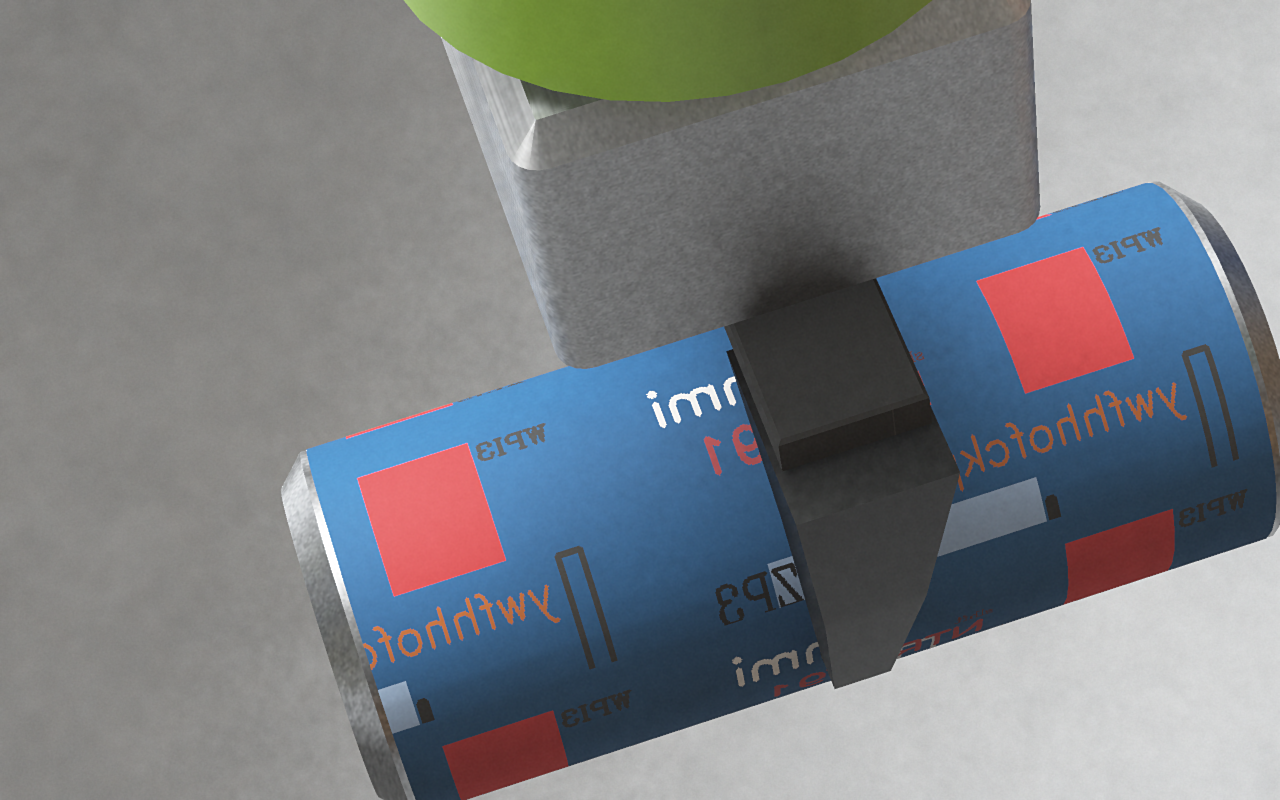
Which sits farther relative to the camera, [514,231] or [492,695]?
[492,695]

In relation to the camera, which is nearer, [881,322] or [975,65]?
[975,65]

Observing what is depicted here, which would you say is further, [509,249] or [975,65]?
[509,249]

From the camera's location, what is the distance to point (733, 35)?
34.1 cm

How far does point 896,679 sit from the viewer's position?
1.672 metres

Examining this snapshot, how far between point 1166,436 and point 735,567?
0.060m

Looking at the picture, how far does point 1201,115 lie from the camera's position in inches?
74.08

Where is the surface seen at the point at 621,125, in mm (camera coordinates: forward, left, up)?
(355, 2, 29)

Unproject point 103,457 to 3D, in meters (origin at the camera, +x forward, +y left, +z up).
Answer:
(1.760, 0.281, -0.030)

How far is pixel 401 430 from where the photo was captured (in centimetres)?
45.9

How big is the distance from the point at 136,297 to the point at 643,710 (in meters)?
1.398

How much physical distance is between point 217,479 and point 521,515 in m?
1.323

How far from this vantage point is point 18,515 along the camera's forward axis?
1.739 metres

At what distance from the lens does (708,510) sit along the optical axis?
444mm

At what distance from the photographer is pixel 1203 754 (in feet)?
5.393

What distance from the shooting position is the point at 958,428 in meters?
0.447

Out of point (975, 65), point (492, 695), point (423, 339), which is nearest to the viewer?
point (975, 65)

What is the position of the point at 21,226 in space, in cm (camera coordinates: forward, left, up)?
(185.1, 34.1, 9.6)

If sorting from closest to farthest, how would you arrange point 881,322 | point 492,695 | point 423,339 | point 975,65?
point 975,65 → point 881,322 → point 492,695 → point 423,339

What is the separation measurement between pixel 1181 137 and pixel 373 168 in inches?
17.74

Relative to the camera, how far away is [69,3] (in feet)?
6.389

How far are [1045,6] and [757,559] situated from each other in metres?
1.523

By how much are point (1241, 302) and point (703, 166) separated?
117 mm
